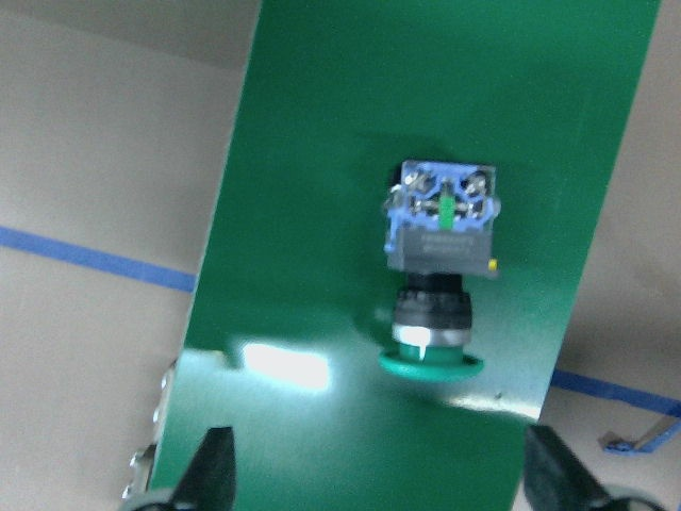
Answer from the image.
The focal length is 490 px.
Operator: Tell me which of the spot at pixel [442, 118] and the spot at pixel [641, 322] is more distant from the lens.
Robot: The spot at pixel [641, 322]
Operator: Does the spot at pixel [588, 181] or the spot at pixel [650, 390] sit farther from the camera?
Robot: The spot at pixel [650, 390]
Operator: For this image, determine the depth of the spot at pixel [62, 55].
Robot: Approx. 256mm
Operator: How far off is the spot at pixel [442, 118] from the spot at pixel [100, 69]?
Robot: Approx. 184mm
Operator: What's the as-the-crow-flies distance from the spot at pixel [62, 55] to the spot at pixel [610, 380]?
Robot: Approx. 356mm
